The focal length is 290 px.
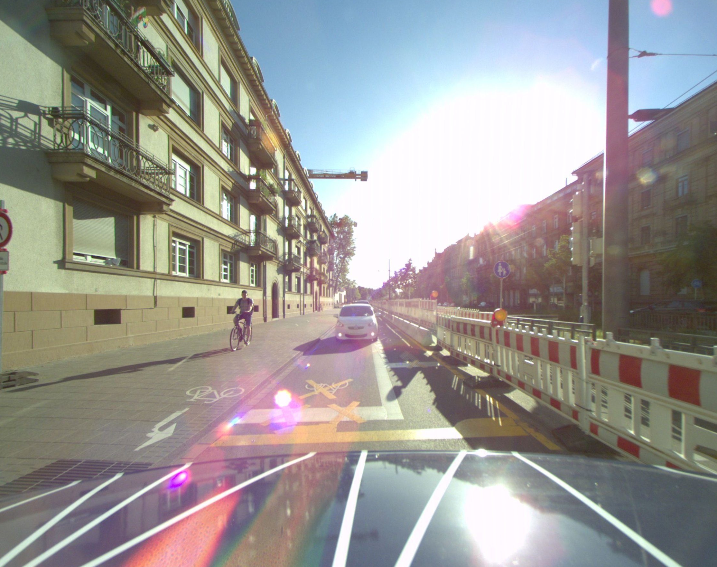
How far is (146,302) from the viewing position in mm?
9598

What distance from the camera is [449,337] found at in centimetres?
744

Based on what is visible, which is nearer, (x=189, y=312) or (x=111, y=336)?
(x=111, y=336)

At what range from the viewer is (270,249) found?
2178cm

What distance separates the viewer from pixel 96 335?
7.81 metres

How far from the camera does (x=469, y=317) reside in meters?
11.4

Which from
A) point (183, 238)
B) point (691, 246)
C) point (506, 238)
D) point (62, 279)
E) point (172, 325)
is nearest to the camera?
point (62, 279)

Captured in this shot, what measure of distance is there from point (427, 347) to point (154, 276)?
9372mm

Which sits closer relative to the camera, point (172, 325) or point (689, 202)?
point (172, 325)

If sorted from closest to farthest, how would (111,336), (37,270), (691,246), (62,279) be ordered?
(37,270) → (62,279) → (111,336) → (691,246)

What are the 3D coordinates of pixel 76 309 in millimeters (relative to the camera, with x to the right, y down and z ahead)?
(-6913, 650, 7327)

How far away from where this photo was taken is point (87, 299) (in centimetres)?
763

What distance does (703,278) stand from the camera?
64.3 feet

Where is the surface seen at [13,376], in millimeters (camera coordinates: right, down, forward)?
(-6911, 1875, 5910)

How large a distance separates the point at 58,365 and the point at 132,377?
234 centimetres

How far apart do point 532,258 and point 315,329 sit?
47.7 meters

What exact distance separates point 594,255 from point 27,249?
12646mm

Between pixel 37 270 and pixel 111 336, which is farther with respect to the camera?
pixel 111 336

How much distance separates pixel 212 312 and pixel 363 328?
7193mm

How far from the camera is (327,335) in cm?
1434

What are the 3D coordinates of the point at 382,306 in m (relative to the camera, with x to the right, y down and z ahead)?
(2.76, 2.61, 33.20)

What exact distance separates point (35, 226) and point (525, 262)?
195 ft

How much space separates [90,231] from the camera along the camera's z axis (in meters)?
8.03
